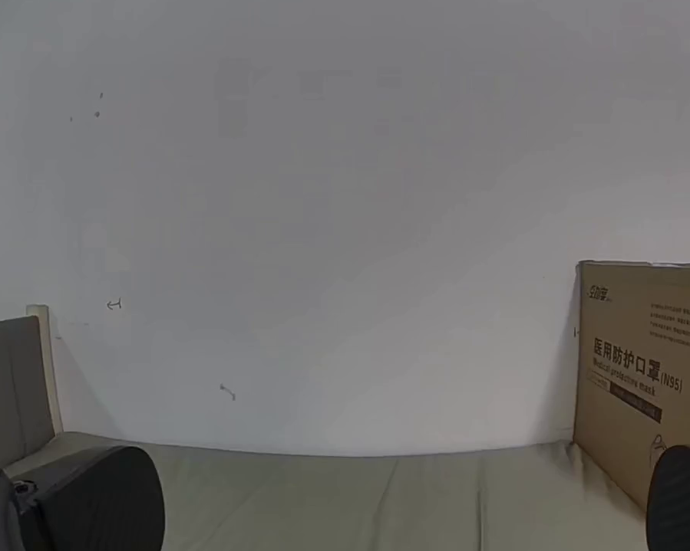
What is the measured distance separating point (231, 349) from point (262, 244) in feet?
0.94

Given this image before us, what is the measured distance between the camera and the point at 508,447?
1049 millimetres

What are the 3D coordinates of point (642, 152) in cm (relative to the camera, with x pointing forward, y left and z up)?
(98.9, -82.6, 34.1)

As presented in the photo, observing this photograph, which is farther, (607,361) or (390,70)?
(390,70)

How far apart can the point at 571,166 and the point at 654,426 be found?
687 mm

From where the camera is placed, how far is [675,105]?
964mm

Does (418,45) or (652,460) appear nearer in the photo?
(652,460)

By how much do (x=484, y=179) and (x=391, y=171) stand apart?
0.24 m

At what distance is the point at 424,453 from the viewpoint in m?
1.07

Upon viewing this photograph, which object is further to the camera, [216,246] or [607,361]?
[216,246]

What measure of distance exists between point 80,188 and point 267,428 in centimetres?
85.5

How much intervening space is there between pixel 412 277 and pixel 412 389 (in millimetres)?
288

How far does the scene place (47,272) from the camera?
1.14 m

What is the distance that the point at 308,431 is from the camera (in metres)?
1.10

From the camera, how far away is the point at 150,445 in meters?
1.10

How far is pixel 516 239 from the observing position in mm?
1039

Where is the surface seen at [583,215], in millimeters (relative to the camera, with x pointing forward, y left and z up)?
(1019, -624, 153)

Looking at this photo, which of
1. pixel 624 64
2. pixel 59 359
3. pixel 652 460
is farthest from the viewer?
pixel 59 359

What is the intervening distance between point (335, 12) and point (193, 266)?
78.1 cm

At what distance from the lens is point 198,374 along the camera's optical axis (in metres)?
1.11

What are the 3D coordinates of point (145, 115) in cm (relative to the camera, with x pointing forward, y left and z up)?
(110.0, 57.3, 43.7)

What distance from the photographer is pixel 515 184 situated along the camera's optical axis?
1032mm

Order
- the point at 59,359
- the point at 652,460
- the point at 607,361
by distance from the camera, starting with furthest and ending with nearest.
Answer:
the point at 59,359, the point at 607,361, the point at 652,460
